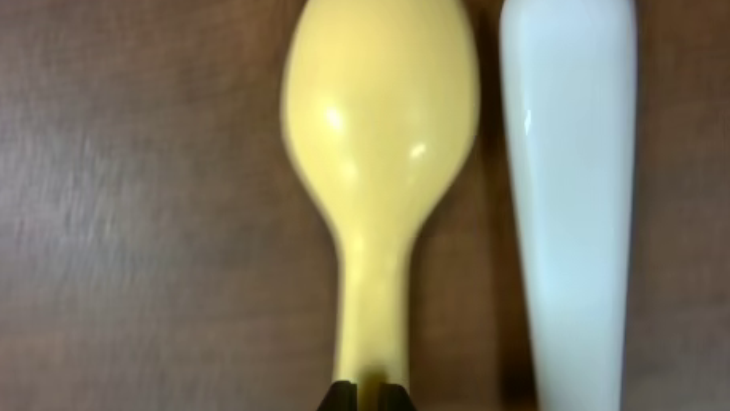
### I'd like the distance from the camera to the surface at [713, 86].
The depth is 9.2 cm.

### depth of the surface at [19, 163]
Around 10.9 cm.

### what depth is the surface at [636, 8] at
Its depth is about 9.2 cm.

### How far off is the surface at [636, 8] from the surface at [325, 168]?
Close to 6.2 cm.

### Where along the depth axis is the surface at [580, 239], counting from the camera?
About 8.8 cm.

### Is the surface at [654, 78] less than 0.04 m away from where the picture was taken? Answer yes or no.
No.

